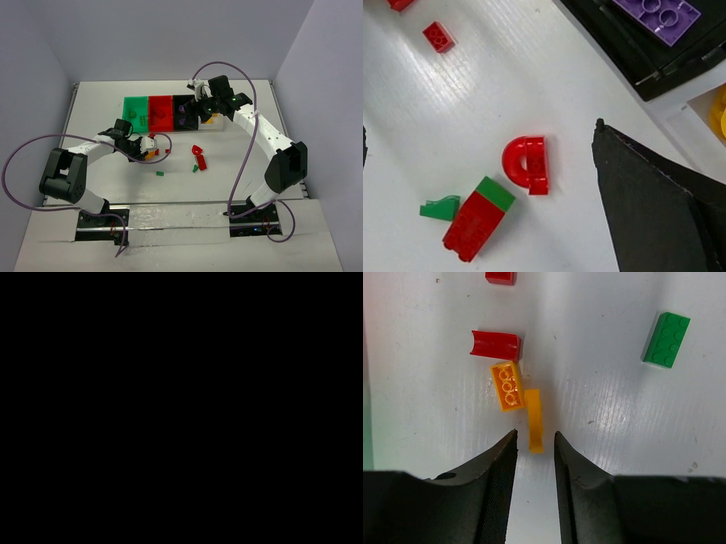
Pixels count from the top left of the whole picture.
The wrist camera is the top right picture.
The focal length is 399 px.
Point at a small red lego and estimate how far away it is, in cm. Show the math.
Location: (438, 36)
Endpoints: (428, 25), (448, 50)
Size in the image = √((448 − 428)² + (50 − 25)²) = 32 px
Physical size ≈ 2.8 cm
Depth = focal length × physical size ÷ size in the image = 399 × 2.8 ÷ 32 = 34.9 cm
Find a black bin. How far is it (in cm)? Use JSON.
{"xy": [637, 61], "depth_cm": 28.3}
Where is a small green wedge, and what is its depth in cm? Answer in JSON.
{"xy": [440, 208], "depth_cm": 35.2}
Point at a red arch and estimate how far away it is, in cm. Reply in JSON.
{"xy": [526, 162], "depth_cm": 32.9}
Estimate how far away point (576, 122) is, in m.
0.335
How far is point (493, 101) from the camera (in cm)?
35.2
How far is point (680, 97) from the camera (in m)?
0.267
